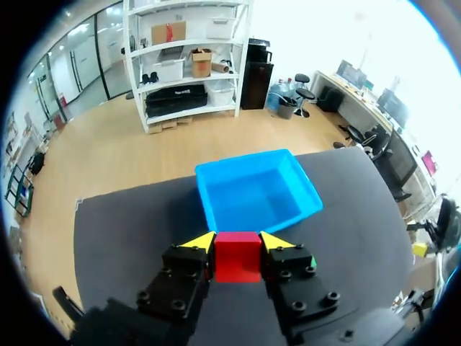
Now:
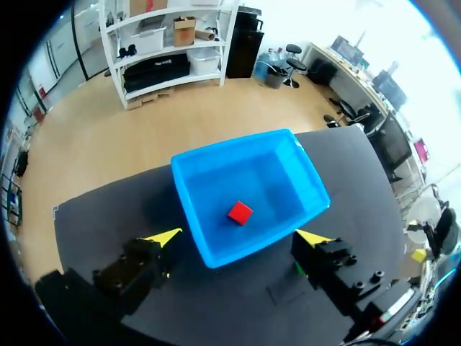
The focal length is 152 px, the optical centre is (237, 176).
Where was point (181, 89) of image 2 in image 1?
[199, 118]
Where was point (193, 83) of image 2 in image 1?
[210, 114]
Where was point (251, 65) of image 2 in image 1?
[264, 97]
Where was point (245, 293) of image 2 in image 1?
[248, 284]
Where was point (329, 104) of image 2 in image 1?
[338, 131]
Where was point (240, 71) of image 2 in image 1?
[253, 102]
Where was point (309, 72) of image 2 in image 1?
[318, 100]
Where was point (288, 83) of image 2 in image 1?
[299, 113]
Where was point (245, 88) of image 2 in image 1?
[259, 119]
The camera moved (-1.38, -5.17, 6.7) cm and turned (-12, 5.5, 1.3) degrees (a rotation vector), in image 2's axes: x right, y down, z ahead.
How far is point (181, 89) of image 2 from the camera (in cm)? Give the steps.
Match in image 1: (199, 118)
Lens distortion: too large to triangulate
Depth by eye ≈ 138.8 cm
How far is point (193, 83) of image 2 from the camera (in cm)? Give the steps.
Match in image 1: (210, 114)
Lens distortion: too large to triangulate
Depth by eye ≈ 145.0 cm
